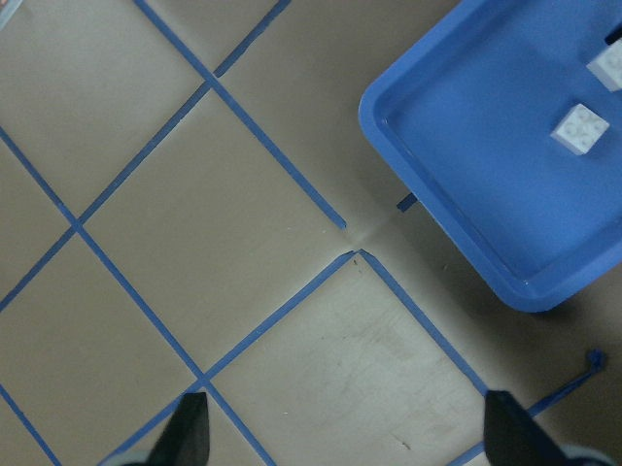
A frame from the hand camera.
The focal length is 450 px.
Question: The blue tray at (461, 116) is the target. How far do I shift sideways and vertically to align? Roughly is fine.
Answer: right: 14 centimetres and up: 15 centimetres

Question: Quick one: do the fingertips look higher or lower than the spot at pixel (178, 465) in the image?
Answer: higher

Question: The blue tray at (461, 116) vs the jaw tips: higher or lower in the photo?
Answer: higher

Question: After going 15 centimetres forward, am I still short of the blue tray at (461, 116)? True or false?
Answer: true

